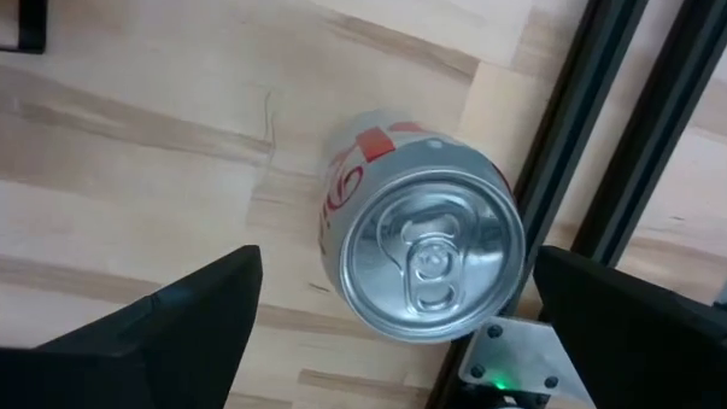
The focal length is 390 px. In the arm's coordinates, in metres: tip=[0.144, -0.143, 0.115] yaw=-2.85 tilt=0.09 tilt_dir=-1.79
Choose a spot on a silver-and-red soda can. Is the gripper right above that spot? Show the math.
Silver-and-red soda can: at (422, 246)
Where the gripper would land: (407, 258)
Offset right in the image ≈ 0.005 m
Offset up in the image ≈ 0.003 m
Image right, in the arm's axes = (cos(yaw), sin(yaw)) = (cos(-2.85), sin(-2.85)) = (-0.958, -0.287)
Image up, in the arm's axes = (-sin(yaw), cos(yaw)) = (0.287, -0.958)
Move = offset right × image right + offset up × image up = 0.005 × (-0.958, -0.287) + 0.003 × (0.287, -0.958) = (-0.004, -0.004) m
Goal = tip + move = (0.144, -0.143) + (-0.004, -0.004) = (0.140, -0.147) m
Length of the move = √((-0.004)² + (-0.004)²) = 0.006 m
Lined up (within 0.02 m)? 0.006 < 0.02, so yes
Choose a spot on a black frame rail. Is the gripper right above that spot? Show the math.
Black frame rail: at (645, 142)
Where the gripper would land: (407, 258)
Offset right in the image ≈ 0.154 m
Offset up in the image ≈ 0.017 m
Image right, in the arm's axes = (cos(yaw), sin(yaw)) = (cos(-2.85), sin(-2.85)) = (-0.958, -0.287)
Image up, in the arm's axes = (-sin(yaw), cos(yaw)) = (0.287, -0.958)
Move = offset right × image right + offset up × image up = 0.154 × (-0.958, -0.287) + 0.017 × (0.287, -0.958) = (-0.143, -0.060) m
Goal = tip + move = (0.144, -0.143) + (-0.143, -0.060) = (0.001, -0.203) m
Length of the move = √((-0.143)² + (-0.060)²) = 0.155 m
Lined up (within 0.02 m)? 0.155 ≥ 0.02, so no
